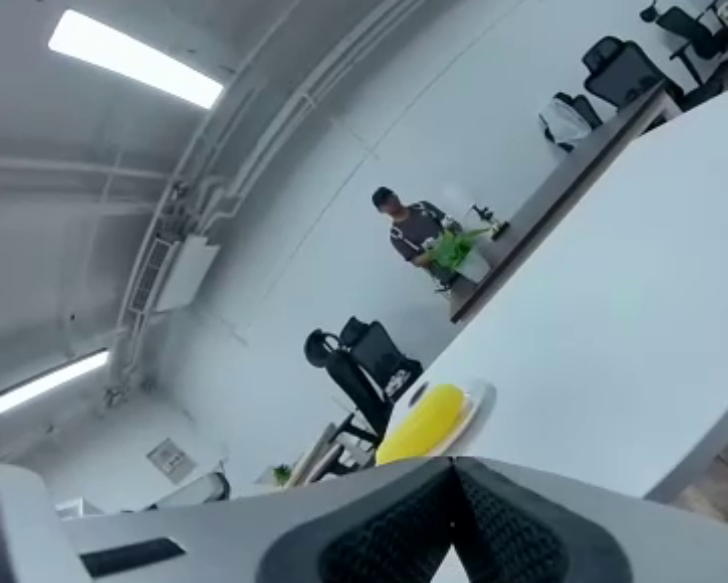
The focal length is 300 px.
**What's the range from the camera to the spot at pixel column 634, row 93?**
approximately 128 centimeters

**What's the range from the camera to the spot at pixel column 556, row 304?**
approximately 34 centimeters

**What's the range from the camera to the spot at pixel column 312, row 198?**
approximately 321 centimeters

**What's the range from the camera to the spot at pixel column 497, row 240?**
approximately 125 centimeters

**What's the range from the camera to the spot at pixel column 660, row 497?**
approximately 8 centimeters

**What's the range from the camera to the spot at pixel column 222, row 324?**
approximately 386 centimeters

